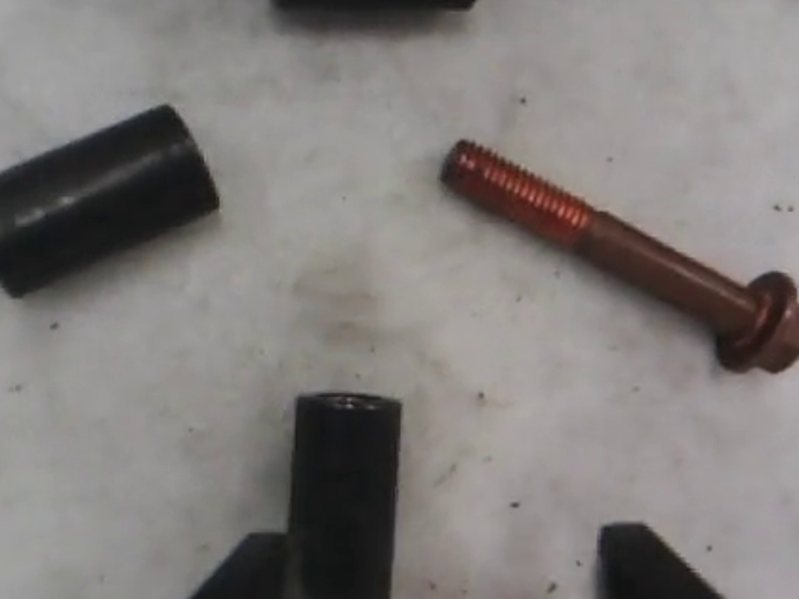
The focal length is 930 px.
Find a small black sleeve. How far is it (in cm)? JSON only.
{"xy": [346, 502], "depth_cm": 14.6}
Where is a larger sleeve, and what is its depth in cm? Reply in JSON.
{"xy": [88, 201], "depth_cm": 13.3}
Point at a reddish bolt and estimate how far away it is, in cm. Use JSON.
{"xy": [634, 256], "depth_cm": 16.4}
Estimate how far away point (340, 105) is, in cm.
15.8
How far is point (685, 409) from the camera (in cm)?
17.7
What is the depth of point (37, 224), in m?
0.132
